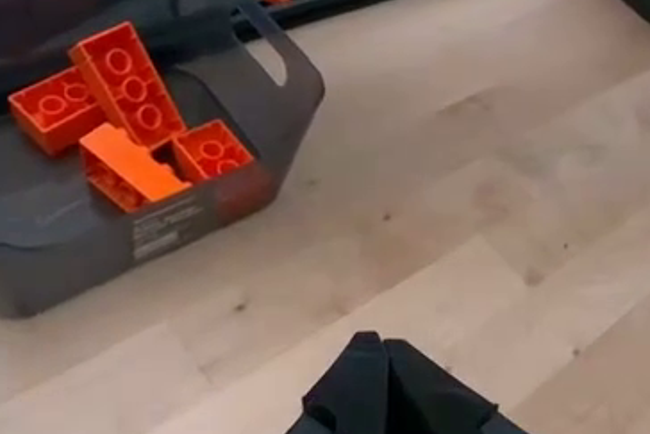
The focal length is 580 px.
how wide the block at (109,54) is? About 38 mm, judging by the image.
